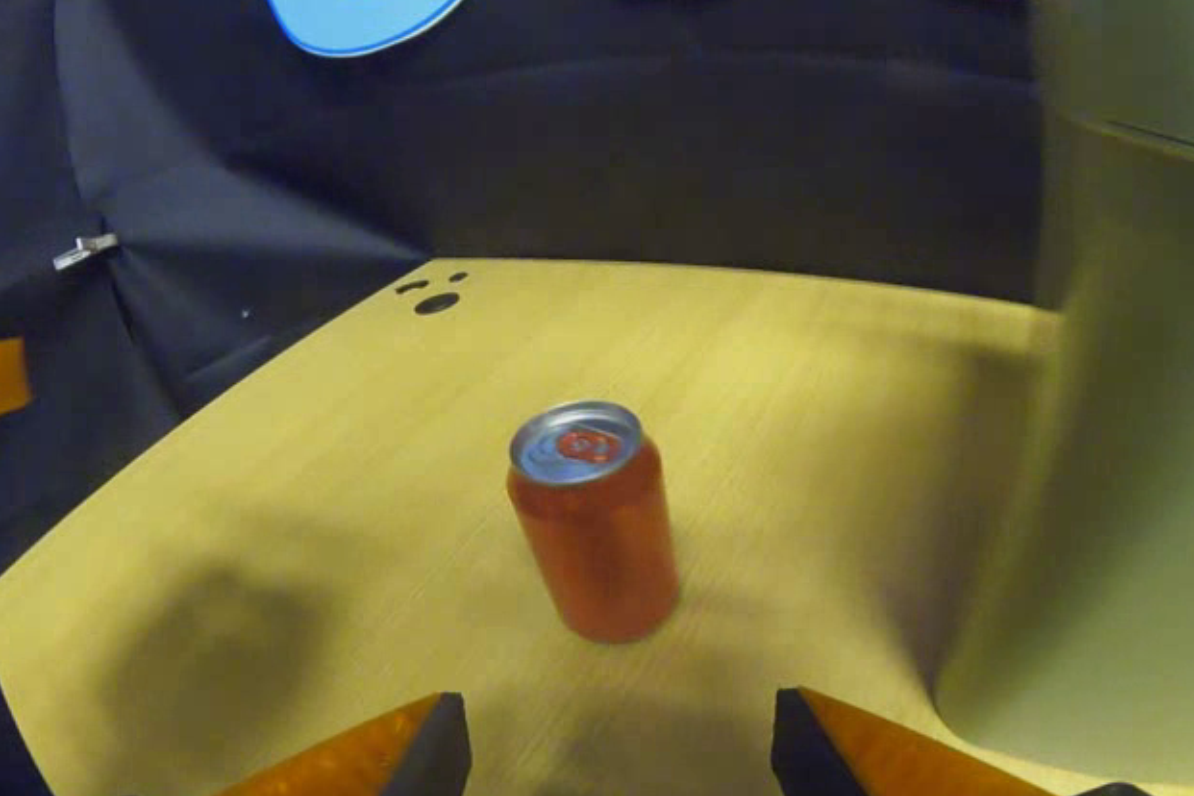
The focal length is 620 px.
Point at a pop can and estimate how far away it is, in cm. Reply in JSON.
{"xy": [593, 520], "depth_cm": 22.5}
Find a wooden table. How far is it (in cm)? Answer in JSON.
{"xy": [302, 506], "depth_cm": 40.8}
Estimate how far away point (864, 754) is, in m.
0.104
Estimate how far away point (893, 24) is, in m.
0.302
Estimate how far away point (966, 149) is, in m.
0.365
